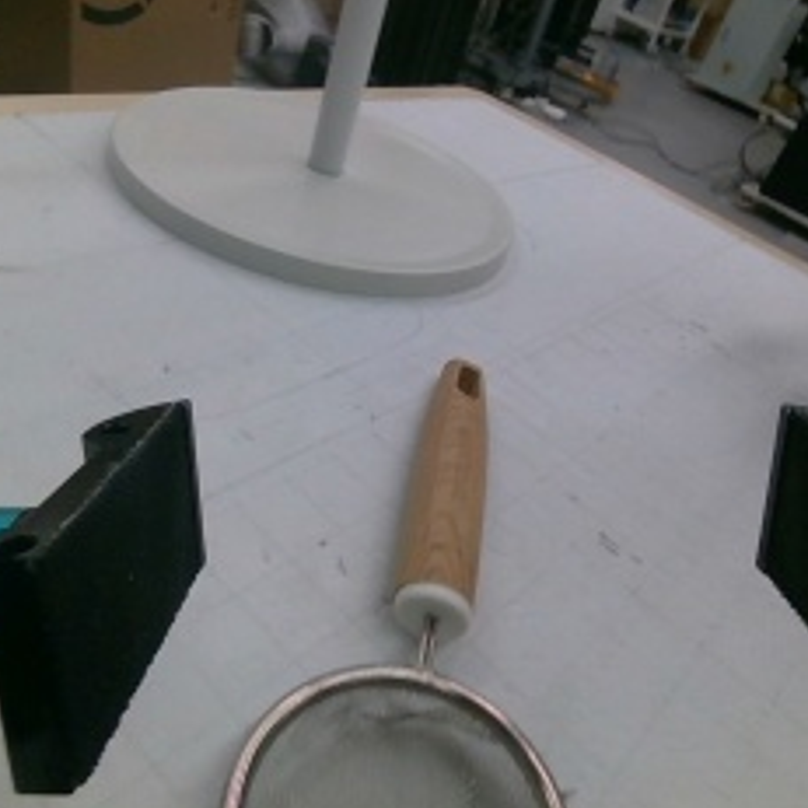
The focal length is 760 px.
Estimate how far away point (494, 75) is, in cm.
321.3
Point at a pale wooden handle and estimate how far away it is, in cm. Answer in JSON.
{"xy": [449, 494], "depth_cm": 21.7}
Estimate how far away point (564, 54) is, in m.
3.527
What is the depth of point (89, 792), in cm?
14.9
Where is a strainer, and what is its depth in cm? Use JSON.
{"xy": [400, 767], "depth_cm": 17.1}
